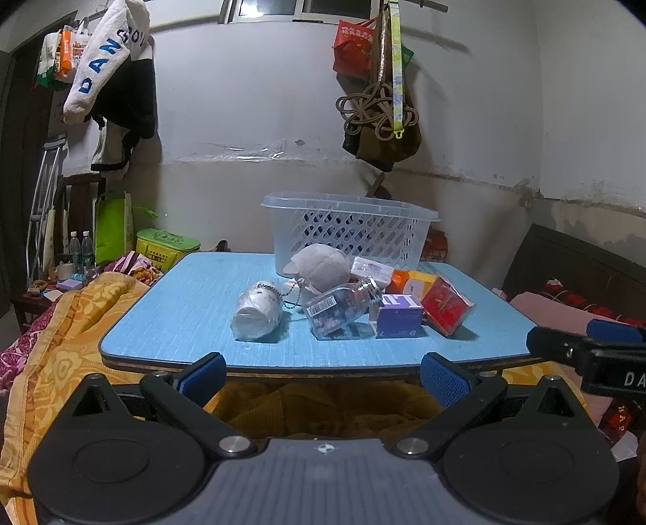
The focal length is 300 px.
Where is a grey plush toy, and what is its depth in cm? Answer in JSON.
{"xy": [323, 266], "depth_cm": 32.5}
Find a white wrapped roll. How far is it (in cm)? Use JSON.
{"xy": [258, 313], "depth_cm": 27.9}
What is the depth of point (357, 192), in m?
1.176
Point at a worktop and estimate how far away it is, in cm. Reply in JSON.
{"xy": [189, 306], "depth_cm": 34.7}
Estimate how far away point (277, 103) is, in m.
1.034
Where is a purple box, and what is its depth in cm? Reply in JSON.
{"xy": [399, 320], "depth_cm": 30.8}
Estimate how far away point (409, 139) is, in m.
0.906
